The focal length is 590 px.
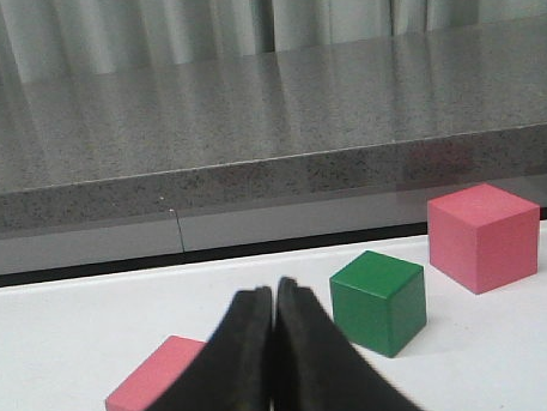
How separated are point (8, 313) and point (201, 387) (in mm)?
515

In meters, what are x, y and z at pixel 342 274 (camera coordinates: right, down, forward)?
(0.050, 0.050, 0.425)

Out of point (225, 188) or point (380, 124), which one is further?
point (380, 124)

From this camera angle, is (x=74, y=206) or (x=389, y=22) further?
(x=389, y=22)

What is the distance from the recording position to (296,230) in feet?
1.878

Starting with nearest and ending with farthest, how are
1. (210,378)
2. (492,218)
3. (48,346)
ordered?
(210,378) < (492,218) < (48,346)

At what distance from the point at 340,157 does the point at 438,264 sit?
0.126 metres

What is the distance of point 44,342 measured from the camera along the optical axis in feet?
1.601

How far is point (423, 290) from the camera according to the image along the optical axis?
0.426m

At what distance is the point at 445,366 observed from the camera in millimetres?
397

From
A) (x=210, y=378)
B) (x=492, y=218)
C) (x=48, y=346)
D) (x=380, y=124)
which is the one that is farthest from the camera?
(x=380, y=124)

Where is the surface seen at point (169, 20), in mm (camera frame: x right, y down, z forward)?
(-199, -352, 1114)

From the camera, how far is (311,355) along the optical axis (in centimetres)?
9.0

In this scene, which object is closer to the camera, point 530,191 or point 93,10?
point 530,191

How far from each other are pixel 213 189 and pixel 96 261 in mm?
145

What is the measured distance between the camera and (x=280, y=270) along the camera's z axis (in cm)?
54.2

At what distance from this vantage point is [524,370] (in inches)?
15.09

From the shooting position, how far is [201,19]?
1.134 m

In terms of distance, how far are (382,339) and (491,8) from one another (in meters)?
0.942

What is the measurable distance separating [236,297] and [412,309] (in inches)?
12.80

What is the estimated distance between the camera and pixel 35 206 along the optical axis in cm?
54.6

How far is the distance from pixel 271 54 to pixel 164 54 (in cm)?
21.6

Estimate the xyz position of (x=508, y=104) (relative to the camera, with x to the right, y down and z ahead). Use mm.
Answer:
(232, -100, 583)
